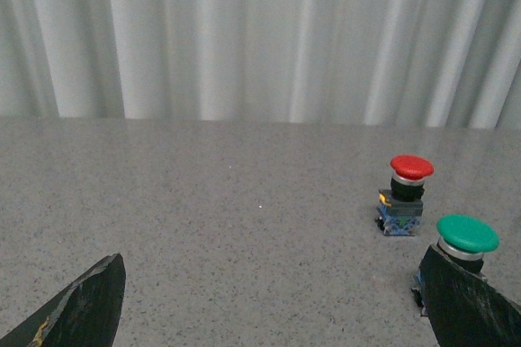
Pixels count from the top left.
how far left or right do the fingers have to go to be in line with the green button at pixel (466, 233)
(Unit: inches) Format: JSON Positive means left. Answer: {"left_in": -6.0}
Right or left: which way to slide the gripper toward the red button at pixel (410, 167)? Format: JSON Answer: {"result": "right"}
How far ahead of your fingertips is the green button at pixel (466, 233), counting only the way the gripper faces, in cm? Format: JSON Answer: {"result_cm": 12.0}
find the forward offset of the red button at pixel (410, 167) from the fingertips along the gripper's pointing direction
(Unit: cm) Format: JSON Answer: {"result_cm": 22.0}
